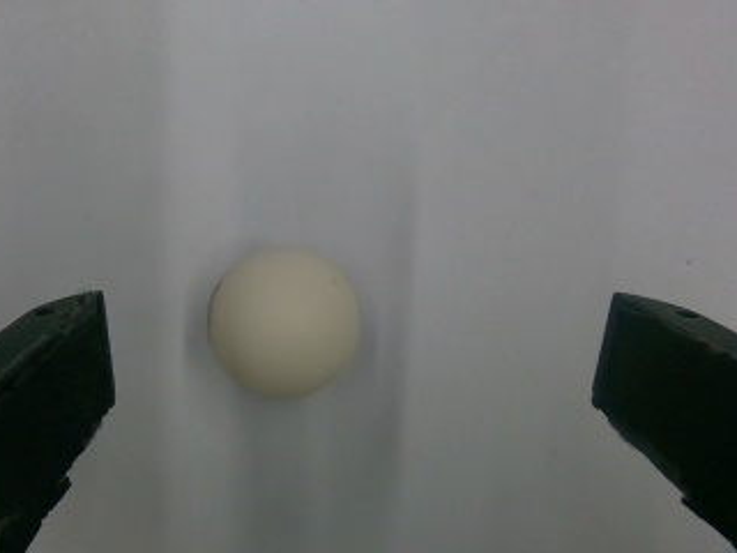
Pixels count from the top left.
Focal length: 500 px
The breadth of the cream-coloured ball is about 39 millimeters.
